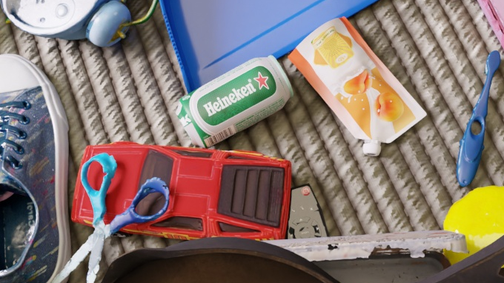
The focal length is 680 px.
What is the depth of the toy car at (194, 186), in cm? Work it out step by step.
Edges: (75, 183), (290, 201)
Physical size ≈ 18.8 cm
Size in the image = √((290 − 75)² + (201 − 183)²) = 216 px
Depth = focal length × physical size / size in the image = 680 × 18.8 / 216 = 59.2 cm
